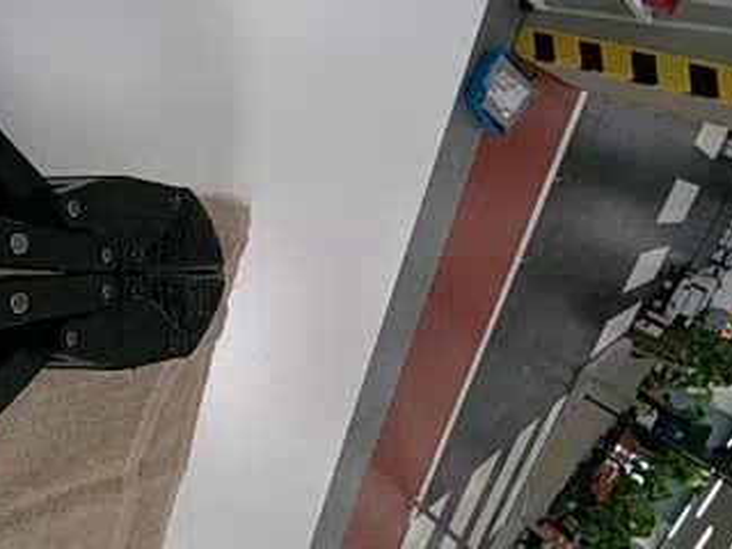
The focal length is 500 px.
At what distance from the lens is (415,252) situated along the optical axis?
6.739 ft

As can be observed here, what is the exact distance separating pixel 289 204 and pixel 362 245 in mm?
90

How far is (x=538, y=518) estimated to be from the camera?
8902 mm

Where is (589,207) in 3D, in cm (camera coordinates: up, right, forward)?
(49.6, 164.0, 355.8)

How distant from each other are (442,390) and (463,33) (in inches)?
111.26

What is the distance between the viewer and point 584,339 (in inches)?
215.55

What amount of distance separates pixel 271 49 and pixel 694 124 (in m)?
5.934

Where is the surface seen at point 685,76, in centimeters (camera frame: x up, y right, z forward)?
(63.1, 101.6, 151.6)

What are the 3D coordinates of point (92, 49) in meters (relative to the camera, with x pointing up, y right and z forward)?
(0.104, -0.125, 0.231)

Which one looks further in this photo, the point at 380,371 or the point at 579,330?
the point at 579,330

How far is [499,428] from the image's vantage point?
14.516 ft

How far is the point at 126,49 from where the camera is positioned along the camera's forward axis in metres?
0.240

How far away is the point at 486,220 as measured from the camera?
2.444m

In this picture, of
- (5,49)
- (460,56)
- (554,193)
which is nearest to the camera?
(5,49)

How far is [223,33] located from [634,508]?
11767 mm

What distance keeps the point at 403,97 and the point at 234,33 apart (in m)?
0.143

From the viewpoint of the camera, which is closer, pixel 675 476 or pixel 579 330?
pixel 579 330

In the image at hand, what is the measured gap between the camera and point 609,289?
5269 mm

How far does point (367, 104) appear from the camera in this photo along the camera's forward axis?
351mm

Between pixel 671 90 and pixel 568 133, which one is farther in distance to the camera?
pixel 568 133

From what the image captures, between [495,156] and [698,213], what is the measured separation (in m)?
7.367

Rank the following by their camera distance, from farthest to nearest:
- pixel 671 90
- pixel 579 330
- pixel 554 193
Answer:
pixel 579 330, pixel 554 193, pixel 671 90

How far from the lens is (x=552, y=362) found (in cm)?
479.6
